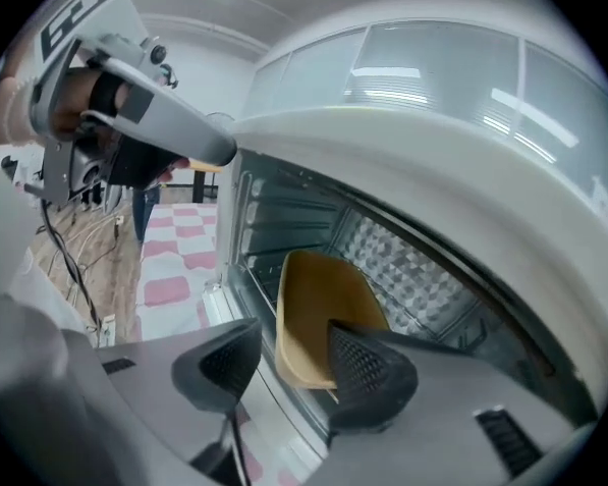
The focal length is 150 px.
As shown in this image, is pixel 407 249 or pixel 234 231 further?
pixel 407 249

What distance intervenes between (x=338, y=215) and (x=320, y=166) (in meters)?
0.271

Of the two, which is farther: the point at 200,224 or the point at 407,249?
the point at 200,224

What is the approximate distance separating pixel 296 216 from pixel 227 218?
0.369ft

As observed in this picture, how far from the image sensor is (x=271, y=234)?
245 mm

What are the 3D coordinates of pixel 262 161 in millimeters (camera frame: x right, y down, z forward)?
(-50, -99, 169)

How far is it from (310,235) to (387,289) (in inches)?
7.25

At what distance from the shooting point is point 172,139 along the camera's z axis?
0.192 feet

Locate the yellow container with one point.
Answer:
[313,305]

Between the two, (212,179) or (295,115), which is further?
(212,179)

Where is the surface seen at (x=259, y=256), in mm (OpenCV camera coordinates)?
(-76, 22, 252)

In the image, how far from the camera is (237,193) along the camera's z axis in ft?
0.575

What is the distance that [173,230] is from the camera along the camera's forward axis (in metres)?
0.340

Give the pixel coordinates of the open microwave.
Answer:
(429, 142)

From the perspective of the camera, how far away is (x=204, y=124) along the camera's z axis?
0.064 metres

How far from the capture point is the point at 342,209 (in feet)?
1.060

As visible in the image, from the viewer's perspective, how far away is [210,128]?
2.65 inches

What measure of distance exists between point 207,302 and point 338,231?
296 millimetres

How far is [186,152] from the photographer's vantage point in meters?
0.069
